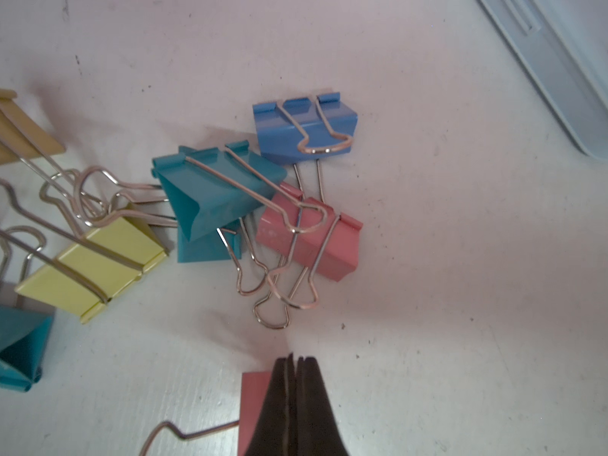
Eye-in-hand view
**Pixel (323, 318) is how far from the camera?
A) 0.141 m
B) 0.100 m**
A

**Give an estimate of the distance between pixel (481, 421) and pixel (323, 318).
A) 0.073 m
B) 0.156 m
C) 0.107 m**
C

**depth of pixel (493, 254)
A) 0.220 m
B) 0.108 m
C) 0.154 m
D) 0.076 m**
C

